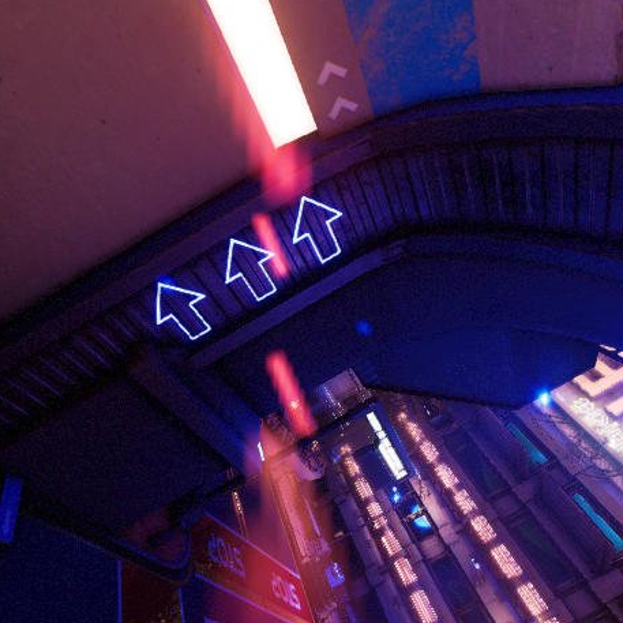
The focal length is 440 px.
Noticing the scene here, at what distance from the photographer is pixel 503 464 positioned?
26.2 m

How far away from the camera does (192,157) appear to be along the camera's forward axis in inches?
268

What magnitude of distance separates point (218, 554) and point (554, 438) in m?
20.4

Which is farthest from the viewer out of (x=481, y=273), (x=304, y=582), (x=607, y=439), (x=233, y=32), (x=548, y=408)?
(x=548, y=408)

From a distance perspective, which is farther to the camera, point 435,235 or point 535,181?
point 435,235

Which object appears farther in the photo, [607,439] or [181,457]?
[607,439]

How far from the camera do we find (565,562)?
22.7 m

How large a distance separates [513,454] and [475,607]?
7909mm

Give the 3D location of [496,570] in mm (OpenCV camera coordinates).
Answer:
(9334, 13170, 23053)

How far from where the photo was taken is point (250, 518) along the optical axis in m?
19.7

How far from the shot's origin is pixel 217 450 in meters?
9.25

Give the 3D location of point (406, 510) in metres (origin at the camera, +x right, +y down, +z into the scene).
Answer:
(5.69, 12.08, 27.08)

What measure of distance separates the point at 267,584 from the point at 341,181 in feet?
55.5

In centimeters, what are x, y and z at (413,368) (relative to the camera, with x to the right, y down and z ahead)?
(314, 178, 1393)

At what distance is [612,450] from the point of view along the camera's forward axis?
23.8 metres

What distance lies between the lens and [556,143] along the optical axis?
583 centimetres

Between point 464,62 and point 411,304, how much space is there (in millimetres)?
4812

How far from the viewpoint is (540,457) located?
26.5 metres

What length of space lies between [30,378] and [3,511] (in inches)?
95.2

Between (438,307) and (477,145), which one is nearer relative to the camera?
(477,145)

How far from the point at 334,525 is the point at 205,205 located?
26.0 meters

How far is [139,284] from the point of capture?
22.6 feet

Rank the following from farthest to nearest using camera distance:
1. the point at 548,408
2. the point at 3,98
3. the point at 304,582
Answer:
the point at 548,408 → the point at 304,582 → the point at 3,98
